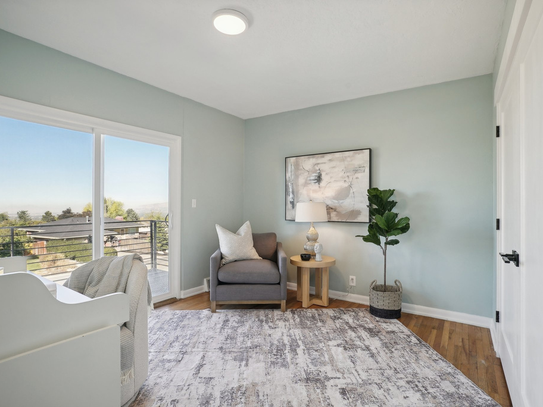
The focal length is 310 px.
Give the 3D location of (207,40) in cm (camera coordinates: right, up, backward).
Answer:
(-52, 131, -249)

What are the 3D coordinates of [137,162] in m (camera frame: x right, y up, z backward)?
(-1.52, 0.46, -3.50)

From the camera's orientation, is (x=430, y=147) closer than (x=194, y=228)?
Yes

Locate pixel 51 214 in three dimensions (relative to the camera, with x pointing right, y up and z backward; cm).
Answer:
(-197, -10, -275)

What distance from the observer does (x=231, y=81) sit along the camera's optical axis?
337 centimetres

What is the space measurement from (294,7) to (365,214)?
2.39m

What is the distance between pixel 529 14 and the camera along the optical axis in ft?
4.52

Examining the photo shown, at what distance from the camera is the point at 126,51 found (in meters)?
2.69

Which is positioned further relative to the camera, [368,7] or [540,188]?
[368,7]

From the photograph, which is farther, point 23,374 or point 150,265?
point 150,265

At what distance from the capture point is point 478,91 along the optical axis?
10.3ft

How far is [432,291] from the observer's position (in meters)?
3.37

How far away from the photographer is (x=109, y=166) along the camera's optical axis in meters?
3.23

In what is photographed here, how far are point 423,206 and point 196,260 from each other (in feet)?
9.25

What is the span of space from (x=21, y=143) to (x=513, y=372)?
3.88m

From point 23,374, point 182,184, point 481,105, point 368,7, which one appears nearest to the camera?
point 23,374

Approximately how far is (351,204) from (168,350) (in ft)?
8.27

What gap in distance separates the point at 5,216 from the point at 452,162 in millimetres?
4132

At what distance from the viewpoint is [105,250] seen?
314 centimetres

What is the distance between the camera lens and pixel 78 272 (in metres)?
2.01

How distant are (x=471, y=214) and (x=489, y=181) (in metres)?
0.36

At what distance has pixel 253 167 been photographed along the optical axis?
187 inches

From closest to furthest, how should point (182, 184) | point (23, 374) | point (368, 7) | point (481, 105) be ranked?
point (23, 374), point (368, 7), point (481, 105), point (182, 184)
